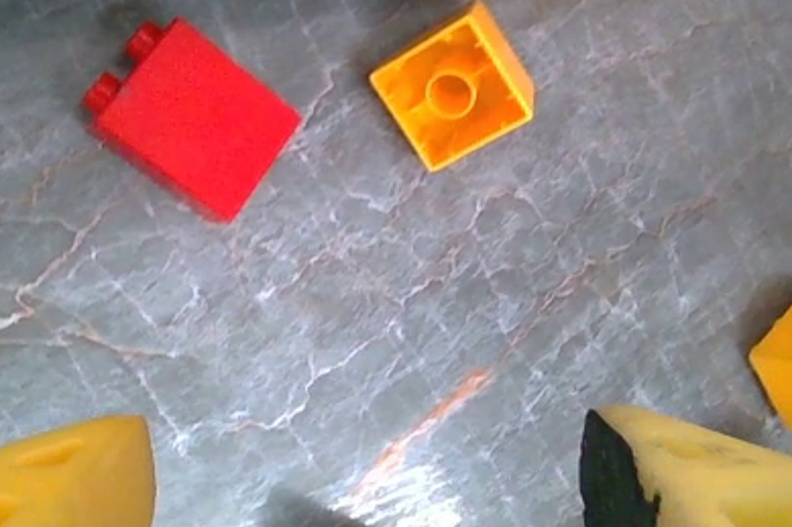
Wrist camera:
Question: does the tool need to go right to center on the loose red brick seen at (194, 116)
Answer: no

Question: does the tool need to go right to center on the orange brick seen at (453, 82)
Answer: yes

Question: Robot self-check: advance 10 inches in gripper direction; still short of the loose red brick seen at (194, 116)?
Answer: no

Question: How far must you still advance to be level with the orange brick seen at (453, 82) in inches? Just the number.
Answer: 5.2

